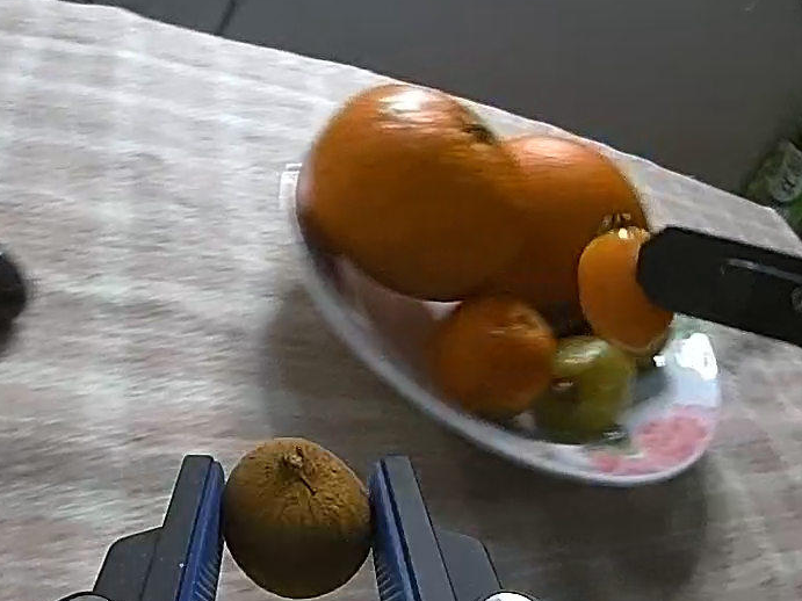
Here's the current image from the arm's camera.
Input: relative to the small mandarin, is the small brown fruit at pixel (295, 516) down or up in the photo
Format: JSON
Output: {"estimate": "down"}
Input: Would the small brown fruit at pixel (295, 516) turn out narrow enough for fingers spreading to 0.06 m? Format: JSON
Output: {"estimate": true}
Input: To reach where the floral plate at pixel (647, 437) sits, must the small brown fruit at pixel (295, 516) move closer to the camera or farther from the camera? Format: JSON
Output: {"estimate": "farther"}
Input: Can you tell me if the small brown fruit at pixel (295, 516) is right or left of the green fruit at pixel (590, 384) in this shot? Format: JSON
Output: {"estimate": "left"}
Input: Using the small mandarin as the baseline, is the small brown fruit at pixel (295, 516) closer to the camera or farther from it? Format: JSON
Output: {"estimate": "closer"}
Input: In relation to the floral plate at pixel (647, 437), is the small brown fruit at pixel (295, 516) right or left in the image? Format: JSON
Output: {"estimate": "left"}
